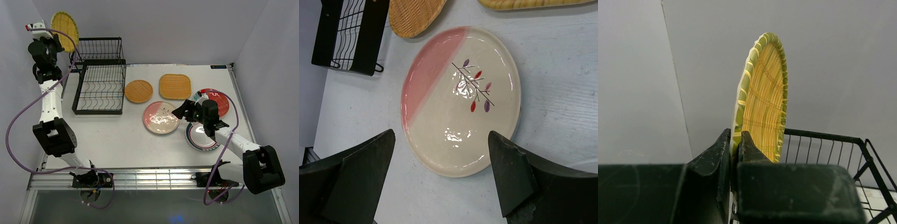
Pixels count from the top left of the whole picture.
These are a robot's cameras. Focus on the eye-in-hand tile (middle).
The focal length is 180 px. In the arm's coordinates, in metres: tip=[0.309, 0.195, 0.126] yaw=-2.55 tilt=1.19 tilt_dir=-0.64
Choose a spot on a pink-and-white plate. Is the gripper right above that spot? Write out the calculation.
Pink-and-white plate: pixel (457, 98)
Where the gripper would land: (498, 140)
Error right in the image ≈ -0.047 m
Error up in the image ≈ 0.058 m
Image right, in the arm's axes = (cos(yaw), sin(yaw)) = (cos(-2.55), sin(-2.55)) = (-0.830, -0.558)
Image up, in the arm's axes = (-sin(yaw), cos(yaw)) = (0.558, -0.830)
Move = error right · image right + error up · image up = -0.047 · (-0.830, -0.558) + 0.058 · (0.558, -0.830) = (0.071, -0.022) m
New position = tip + move = (0.309, 0.195) + (0.071, -0.022) = (0.380, 0.173) m
Length of the move = √(0.071² + (-0.022)²) = 0.074 m
Lined up (within 0.02 m)? 0.074 ≥ 0.02, so no
